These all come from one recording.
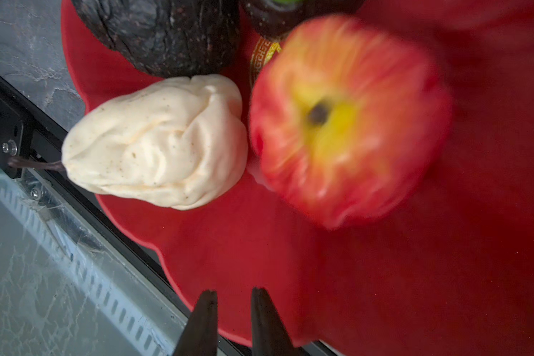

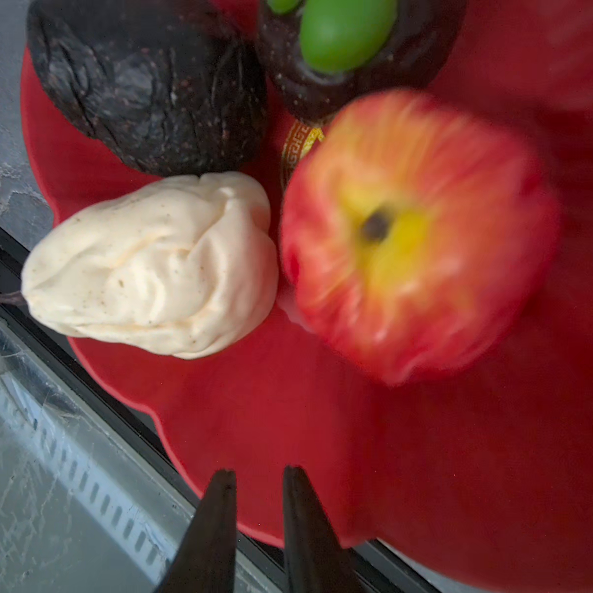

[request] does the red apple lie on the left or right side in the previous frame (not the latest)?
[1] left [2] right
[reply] 2
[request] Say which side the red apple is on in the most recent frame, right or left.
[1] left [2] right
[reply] 2
